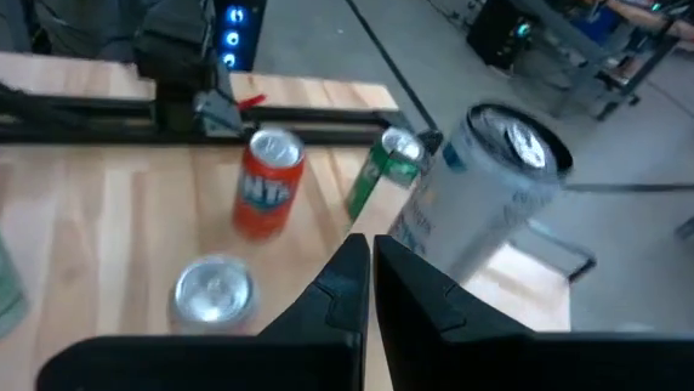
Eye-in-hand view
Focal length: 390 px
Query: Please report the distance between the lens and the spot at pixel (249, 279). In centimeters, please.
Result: 29.0 cm.
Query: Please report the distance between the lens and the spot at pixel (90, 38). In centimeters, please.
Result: 167.3 cm.
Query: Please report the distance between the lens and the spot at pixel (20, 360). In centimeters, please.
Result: 31.4 cm.
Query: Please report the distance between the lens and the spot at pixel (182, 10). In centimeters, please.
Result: 43.6 cm.
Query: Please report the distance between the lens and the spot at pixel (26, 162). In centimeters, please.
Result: 43.5 cm.
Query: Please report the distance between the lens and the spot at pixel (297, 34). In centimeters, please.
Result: 272.9 cm.
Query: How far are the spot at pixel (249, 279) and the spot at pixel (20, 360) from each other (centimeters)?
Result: 20.6 cm.
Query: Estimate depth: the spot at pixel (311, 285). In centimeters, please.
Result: 7.6 cm.
